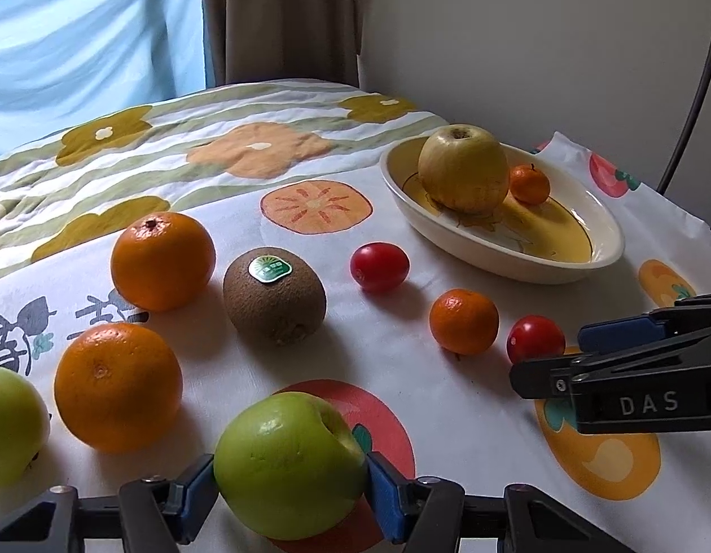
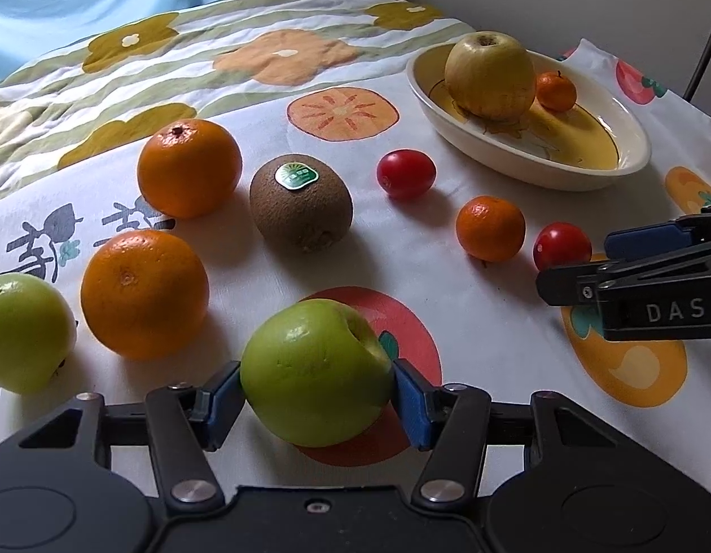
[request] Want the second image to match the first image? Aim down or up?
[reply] up
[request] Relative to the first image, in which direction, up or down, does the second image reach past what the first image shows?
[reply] down
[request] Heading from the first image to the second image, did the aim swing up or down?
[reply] down
